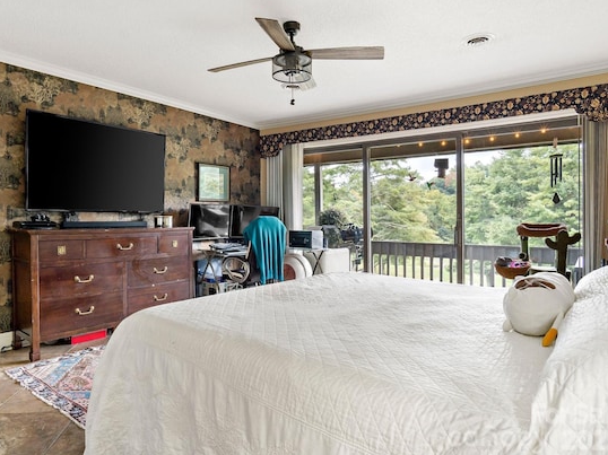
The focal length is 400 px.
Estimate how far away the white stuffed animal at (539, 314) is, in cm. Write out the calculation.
Endpoints: (543, 271), (543, 346)
Real size ≈ 25.9 cm
Size in pixels = 346 − 271 = 75 px
Distance from the camera = focal length × real size ÷ size in pixels = 400 × 25.9 ÷ 75 = 138.1 cm
